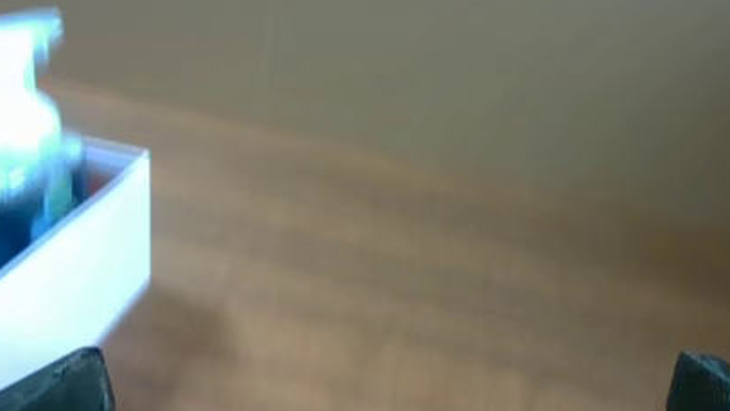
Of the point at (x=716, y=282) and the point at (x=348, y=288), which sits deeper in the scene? I'd go with the point at (x=716, y=282).
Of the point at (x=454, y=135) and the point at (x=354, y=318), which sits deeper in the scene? I'd go with the point at (x=454, y=135).
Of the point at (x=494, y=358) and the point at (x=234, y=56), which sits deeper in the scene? I'd go with the point at (x=234, y=56).
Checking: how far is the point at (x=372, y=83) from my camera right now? Depth: 60.9 cm.
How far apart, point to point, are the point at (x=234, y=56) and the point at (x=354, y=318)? Estimated: 35.0 cm.
